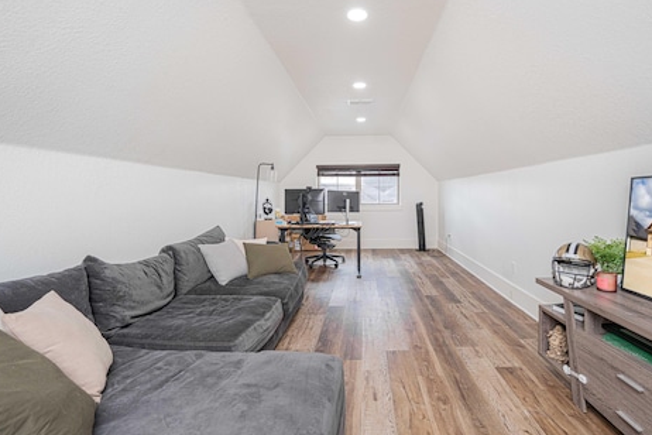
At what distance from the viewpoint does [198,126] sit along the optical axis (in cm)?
296

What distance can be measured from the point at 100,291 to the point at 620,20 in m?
3.01

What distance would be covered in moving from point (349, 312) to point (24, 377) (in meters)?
2.57

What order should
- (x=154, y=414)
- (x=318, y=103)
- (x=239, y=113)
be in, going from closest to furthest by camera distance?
1. (x=154, y=414)
2. (x=239, y=113)
3. (x=318, y=103)

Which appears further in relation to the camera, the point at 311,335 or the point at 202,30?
the point at 311,335

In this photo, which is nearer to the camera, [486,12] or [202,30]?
[486,12]

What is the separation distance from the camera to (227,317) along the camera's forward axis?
2.15m

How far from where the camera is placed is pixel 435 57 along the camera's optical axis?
258 cm

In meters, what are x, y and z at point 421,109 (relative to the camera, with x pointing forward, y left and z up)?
(3.85, -1.28, 1.42)

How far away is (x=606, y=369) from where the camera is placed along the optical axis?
56.6 inches

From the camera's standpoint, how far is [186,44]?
6.74ft

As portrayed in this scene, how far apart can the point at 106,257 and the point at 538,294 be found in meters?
3.65

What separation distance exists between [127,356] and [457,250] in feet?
15.8

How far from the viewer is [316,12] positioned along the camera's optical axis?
217 centimetres

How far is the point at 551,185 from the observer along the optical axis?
2551mm

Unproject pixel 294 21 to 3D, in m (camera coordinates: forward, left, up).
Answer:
(2.32, 0.22, 1.49)

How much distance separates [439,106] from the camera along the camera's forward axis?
3307 mm

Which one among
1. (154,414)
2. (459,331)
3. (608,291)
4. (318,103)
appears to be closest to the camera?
(154,414)

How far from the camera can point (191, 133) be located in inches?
118

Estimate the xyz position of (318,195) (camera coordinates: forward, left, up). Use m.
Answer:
(5.24, 0.06, 0.39)

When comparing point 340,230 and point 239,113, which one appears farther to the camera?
point 340,230

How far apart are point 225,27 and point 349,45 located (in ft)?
3.39

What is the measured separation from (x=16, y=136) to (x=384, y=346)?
105 inches
